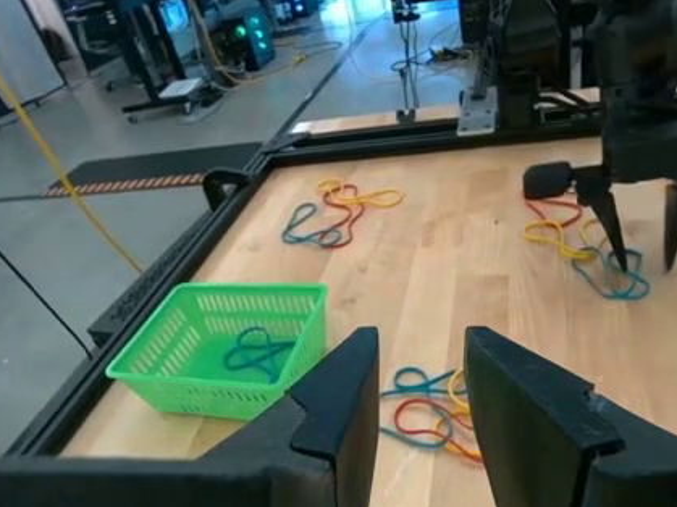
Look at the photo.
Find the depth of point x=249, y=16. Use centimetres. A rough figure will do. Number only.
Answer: 479
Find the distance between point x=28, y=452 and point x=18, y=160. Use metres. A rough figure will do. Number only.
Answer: 4.52
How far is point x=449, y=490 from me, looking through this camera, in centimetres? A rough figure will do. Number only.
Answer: 32
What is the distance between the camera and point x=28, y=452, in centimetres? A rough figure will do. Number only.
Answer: 41
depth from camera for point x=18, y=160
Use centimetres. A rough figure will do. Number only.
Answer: 424
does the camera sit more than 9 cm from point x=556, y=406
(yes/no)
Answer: no
